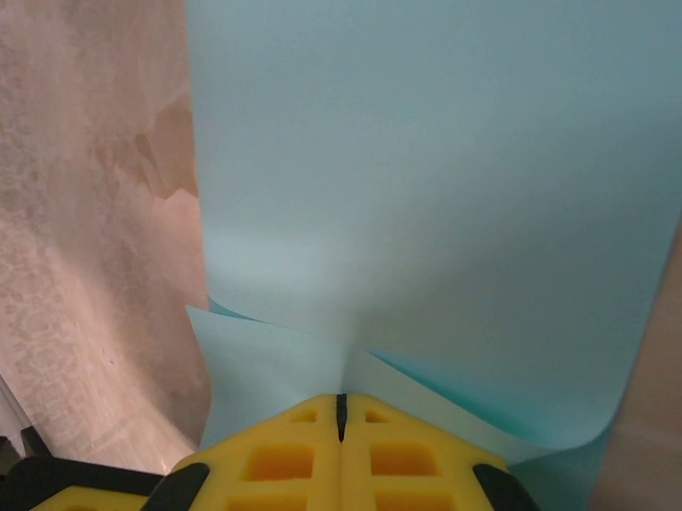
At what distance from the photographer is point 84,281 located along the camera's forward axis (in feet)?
0.674

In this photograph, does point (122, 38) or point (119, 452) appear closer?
point (122, 38)

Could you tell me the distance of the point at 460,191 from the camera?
0.066 metres

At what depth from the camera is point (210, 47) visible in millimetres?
101

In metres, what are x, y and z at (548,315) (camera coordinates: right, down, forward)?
(0.031, 0.008, 0.062)

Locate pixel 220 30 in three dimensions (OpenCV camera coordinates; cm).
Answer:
(-2.8, -5.4, 9.7)

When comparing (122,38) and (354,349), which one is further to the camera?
(122,38)

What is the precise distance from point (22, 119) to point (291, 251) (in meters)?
0.207

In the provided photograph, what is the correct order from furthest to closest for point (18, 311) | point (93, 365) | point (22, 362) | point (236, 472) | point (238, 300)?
point (22, 362) > point (18, 311) > point (93, 365) > point (238, 300) > point (236, 472)

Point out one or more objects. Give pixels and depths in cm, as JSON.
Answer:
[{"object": "sheet", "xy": [426, 160], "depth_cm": 6.9}]

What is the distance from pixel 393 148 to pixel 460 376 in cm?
4.2

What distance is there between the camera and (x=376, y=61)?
72mm

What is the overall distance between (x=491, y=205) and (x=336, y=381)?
5.4cm

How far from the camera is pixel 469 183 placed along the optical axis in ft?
0.214

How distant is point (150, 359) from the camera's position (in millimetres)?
170

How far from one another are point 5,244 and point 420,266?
358mm

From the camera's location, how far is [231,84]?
0.098 metres

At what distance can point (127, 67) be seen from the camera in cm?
13.0
